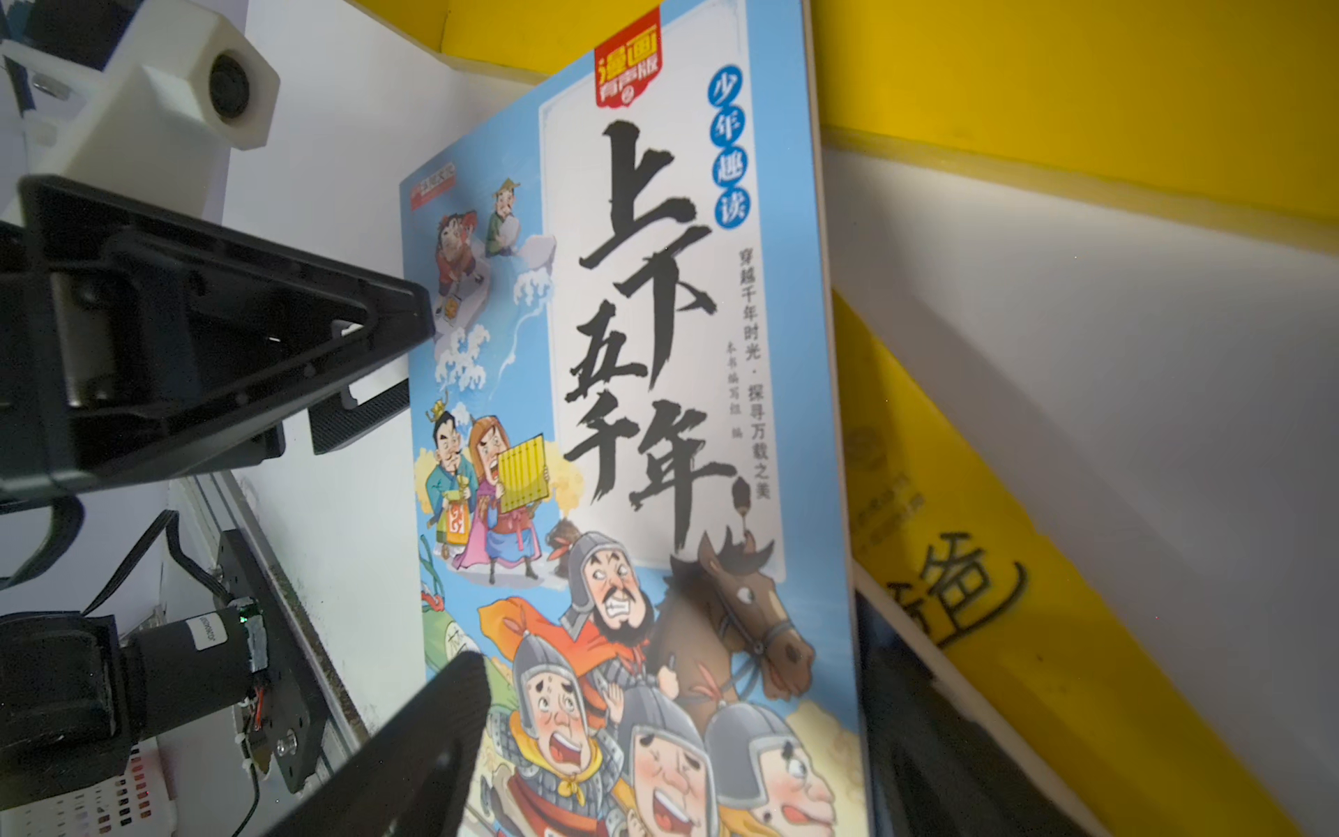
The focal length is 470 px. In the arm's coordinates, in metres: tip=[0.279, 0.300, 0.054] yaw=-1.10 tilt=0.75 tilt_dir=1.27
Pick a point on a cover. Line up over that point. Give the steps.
Cover: pixel (637, 361)
Going straight down, the gripper lands at: (704, 652)
Error right in the picture: about -0.021 m
Error up in the picture: about 0.063 m
Picture right, in the arm's axes = (cos(yaw), sin(yaw)) = (cos(-1.10), sin(-1.10)) = (0.454, -0.891)
Picture up, in the arm's axes = (-sin(yaw), cos(yaw)) = (0.891, 0.454)
Move = error right * picture right + error up * picture up = -0.021 * (0.454, -0.891) + 0.063 * (0.891, 0.454) = (0.047, 0.047) m
New position = tip + move = (0.279, 0.300) + (0.047, 0.047) = (0.326, 0.347) m
Distance to move = sqrt(0.047^2 + 0.047^2) = 0.066 m
Lined up to begin with (within 0.02 m)? 0.066 >= 0.02, so no
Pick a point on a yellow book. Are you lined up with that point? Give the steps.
Yellow book: pixel (941, 580)
Going straight down, the gripper lands at: (704, 652)
Error right in the picture: about 0.045 m
Error up in the picture: about 0.018 m
Picture right, in the arm's axes = (cos(yaw), sin(yaw)) = (cos(-1.10), sin(-1.10)) = (0.454, -0.891)
Picture up, in the arm's axes = (-sin(yaw), cos(yaw)) = (0.891, 0.454)
Move = error right * picture right + error up * picture up = 0.045 * (0.454, -0.891) + 0.018 * (0.891, 0.454) = (0.036, -0.032) m
New position = tip + move = (0.279, 0.300) + (0.036, -0.032) = (0.315, 0.268) m
Distance to move = sqrt(0.036^2 + (-0.032)^2) = 0.048 m
Lined up (within 0.02 m)? 0.048 >= 0.02, so no
